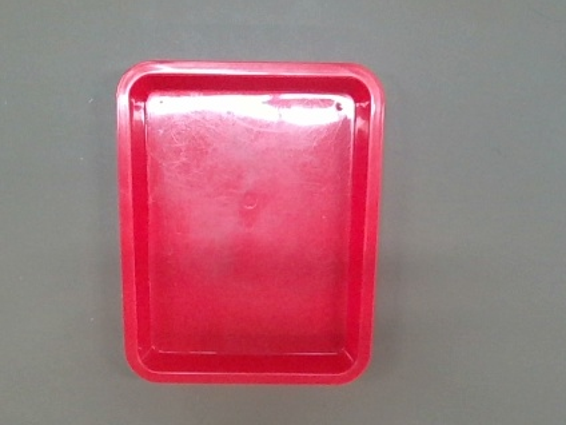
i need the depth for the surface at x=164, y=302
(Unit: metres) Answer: Estimated at 0.557 metres.
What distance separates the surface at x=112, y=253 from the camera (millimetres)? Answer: The camera is 552 millimetres from the surface at x=112, y=253.
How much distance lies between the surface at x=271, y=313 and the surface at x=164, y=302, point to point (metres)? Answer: I get 0.118 metres.
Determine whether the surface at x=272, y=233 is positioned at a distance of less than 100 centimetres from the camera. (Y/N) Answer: Y
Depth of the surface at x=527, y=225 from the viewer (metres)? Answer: The surface at x=527, y=225 sits about 0.570 metres away.
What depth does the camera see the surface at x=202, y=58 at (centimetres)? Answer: It's about 53.7 centimetres away.
